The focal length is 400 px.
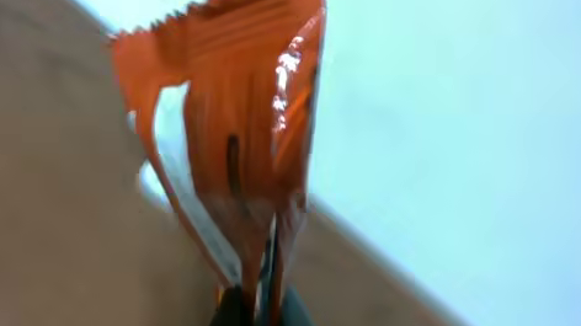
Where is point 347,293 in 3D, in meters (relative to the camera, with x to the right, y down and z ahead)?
(0.065, 0.150, 0.462)

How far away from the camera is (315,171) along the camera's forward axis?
0.47m

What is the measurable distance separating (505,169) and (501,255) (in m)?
0.11

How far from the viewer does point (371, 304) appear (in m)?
0.47

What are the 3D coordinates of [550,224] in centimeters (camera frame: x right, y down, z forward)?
(25.1, 6.0, 40.7)

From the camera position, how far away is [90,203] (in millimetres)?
337

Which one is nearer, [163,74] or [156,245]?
[163,74]

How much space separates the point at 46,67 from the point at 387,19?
335 millimetres

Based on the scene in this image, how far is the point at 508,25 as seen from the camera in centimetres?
33.8

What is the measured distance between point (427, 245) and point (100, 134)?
37.6cm

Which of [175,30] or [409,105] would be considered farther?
[409,105]

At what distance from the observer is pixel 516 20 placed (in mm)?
335

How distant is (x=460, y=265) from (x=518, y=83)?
215mm

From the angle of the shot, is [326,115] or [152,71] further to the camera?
[326,115]

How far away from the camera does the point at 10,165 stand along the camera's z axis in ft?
1.02

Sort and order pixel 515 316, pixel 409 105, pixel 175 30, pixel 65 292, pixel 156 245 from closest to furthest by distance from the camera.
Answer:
pixel 175 30
pixel 65 292
pixel 156 245
pixel 409 105
pixel 515 316

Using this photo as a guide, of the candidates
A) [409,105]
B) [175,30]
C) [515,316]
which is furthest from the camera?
[515,316]

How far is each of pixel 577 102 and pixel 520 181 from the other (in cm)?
8.4

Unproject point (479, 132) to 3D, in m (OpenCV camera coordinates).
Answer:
(0.173, -0.028, 0.387)

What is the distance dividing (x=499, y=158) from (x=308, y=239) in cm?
21.4

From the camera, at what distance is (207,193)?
7.5 centimetres

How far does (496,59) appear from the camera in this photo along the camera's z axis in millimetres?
353

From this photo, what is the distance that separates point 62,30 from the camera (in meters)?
0.43
